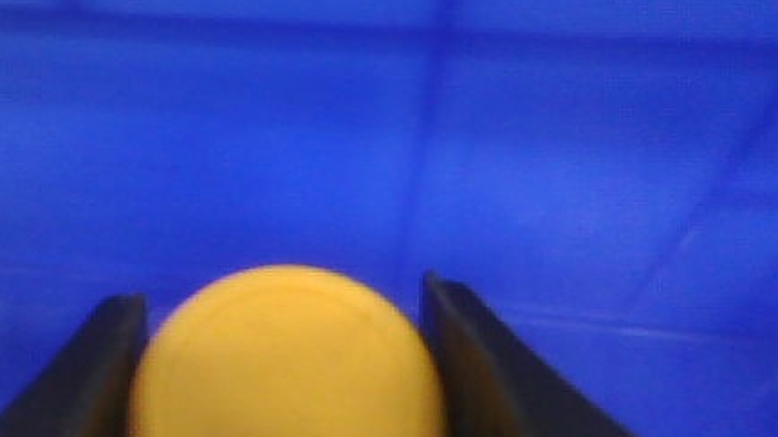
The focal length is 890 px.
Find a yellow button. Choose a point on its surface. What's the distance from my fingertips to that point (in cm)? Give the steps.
Where the fingertips would meet: pixel (289, 357), depth ≈ 11.7 cm
Yellow button: pixel (286, 412), depth ≈ 9.9 cm
Ahead = object depth − fingertip depth = 9.9 − 11.7 = -1.8 cm
Right of the fingertips ≈ -0.1 cm
Down from the fingertips ≈ 0.1 cm
Total distance = √(ahead² + right² + down²) = √((-1.8)² + (-0.1)² + 0.1²) = 1.8 cm
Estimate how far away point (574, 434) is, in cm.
7.8
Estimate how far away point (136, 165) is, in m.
0.22
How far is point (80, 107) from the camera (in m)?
0.20
